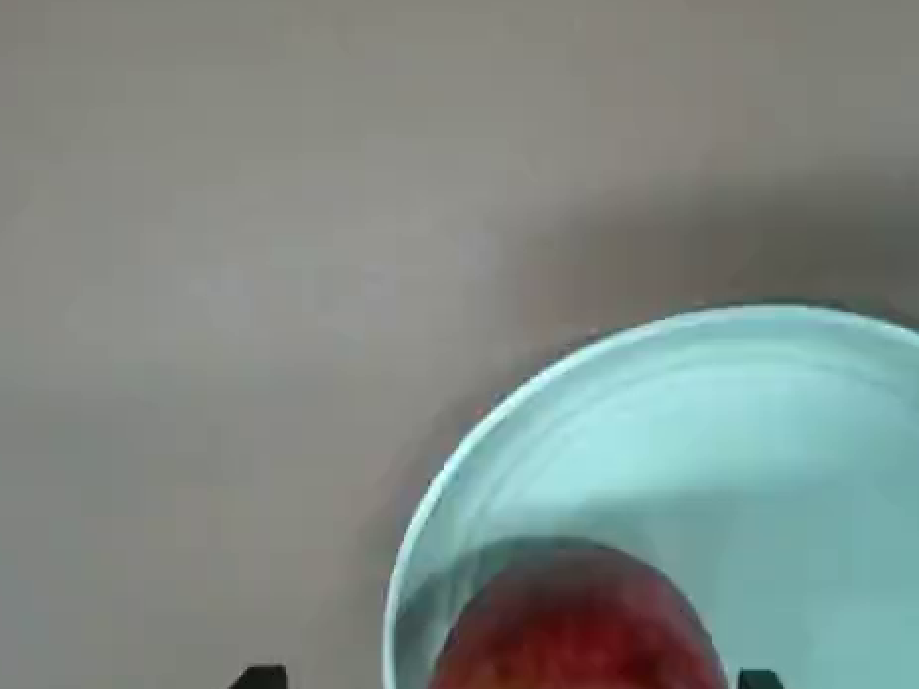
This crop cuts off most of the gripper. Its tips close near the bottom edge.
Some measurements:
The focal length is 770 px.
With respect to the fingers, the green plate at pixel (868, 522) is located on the right.
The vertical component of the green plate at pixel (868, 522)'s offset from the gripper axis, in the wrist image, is 17 millimetres up.
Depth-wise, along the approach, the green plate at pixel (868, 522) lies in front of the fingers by 66 millimetres.
